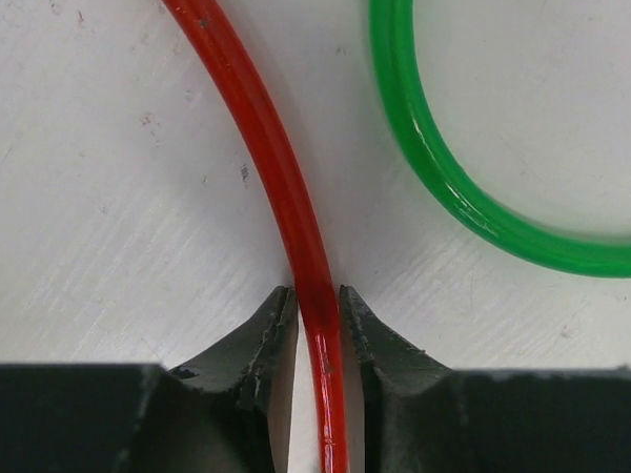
Give me the range from the camera to the point at [83, 349]. Answer in mm.
~157 mm.

I'm wondering how far the point at [83, 349] is from the point at [146, 96]. Answer in mm.
~99 mm.

Camera-wise, the point at [474, 119] or the point at [377, 363], which is closer?
The point at [377, 363].

I'd like the distance from the camera to the point at [449, 112]. Answer in mm.
~131 mm.

The point at [525, 131] is how far from the camera in mm?
~133 mm.

